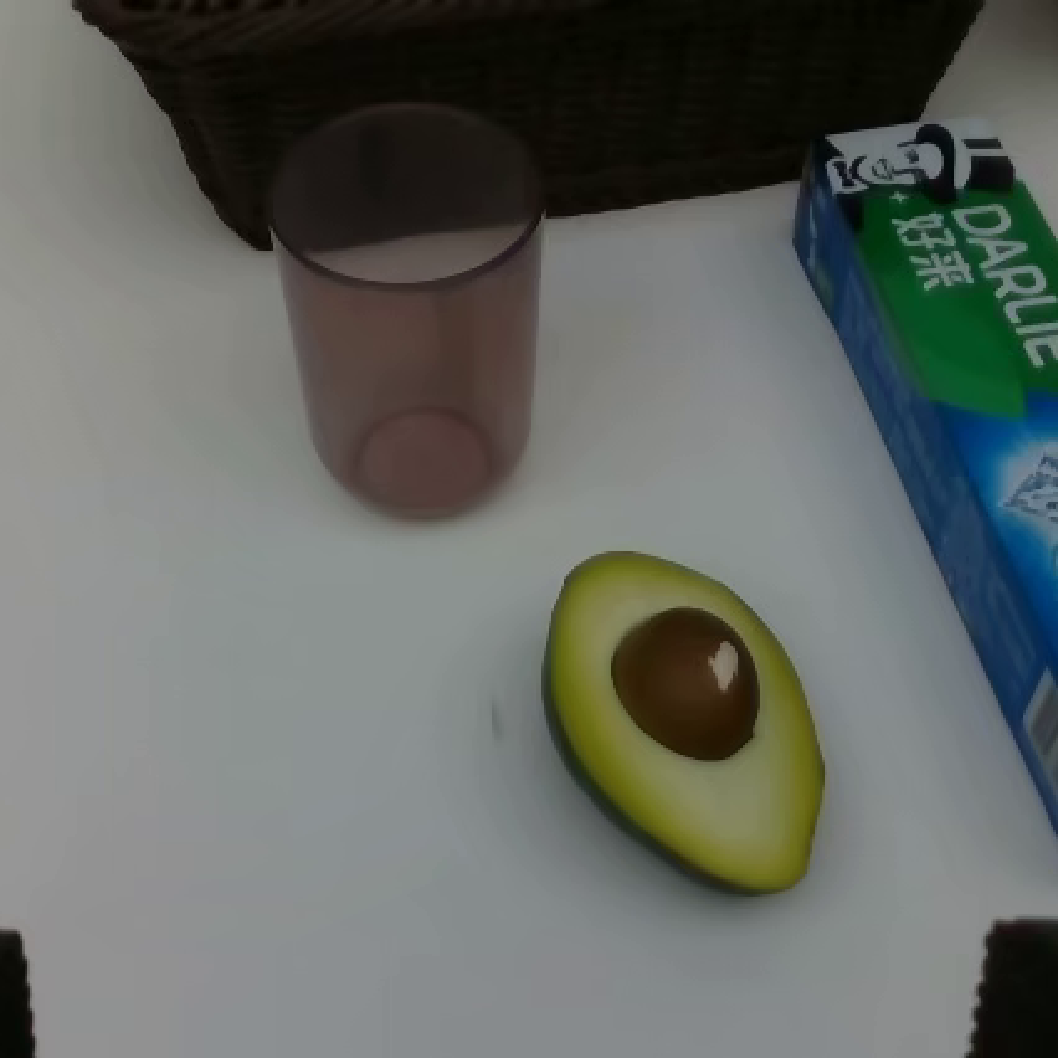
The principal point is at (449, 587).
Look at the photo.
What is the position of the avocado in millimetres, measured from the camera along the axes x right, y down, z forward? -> [53, 31, 347]
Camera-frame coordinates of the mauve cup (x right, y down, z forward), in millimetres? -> [-10, -99, 392]
